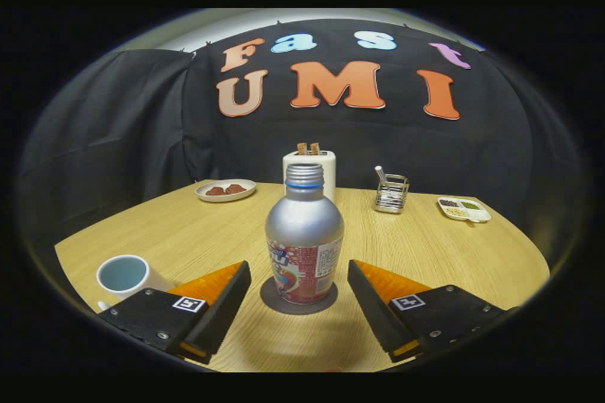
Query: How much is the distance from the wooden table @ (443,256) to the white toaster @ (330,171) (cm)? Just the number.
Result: 33.4
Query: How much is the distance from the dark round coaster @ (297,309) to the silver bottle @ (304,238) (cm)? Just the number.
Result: 11.9
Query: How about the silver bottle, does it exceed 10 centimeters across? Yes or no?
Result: No.
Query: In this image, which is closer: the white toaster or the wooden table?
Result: wooden table
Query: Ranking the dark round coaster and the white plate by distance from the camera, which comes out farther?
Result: white plate
